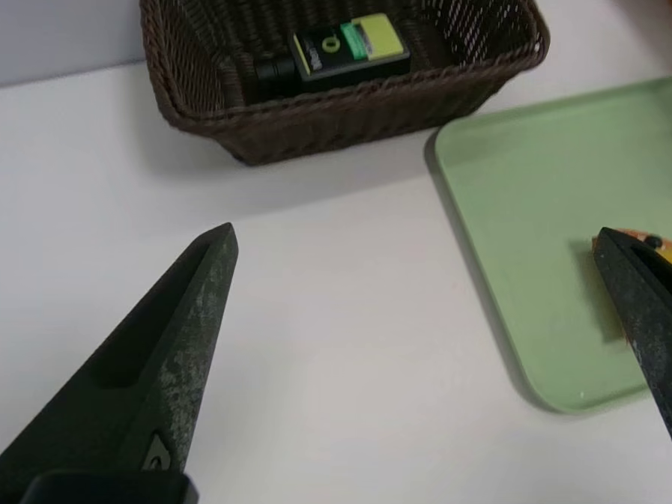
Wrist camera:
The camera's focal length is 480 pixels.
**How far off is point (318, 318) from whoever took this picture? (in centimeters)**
roughly 37.2 centimeters

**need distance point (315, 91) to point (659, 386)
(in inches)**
roughly 15.2 inches

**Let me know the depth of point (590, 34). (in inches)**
roughly 19.4 inches

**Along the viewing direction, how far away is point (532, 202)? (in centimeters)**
roughly 40.1 centimeters

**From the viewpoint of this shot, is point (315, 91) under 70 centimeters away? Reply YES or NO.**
YES

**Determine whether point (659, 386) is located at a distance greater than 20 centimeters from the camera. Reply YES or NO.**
NO

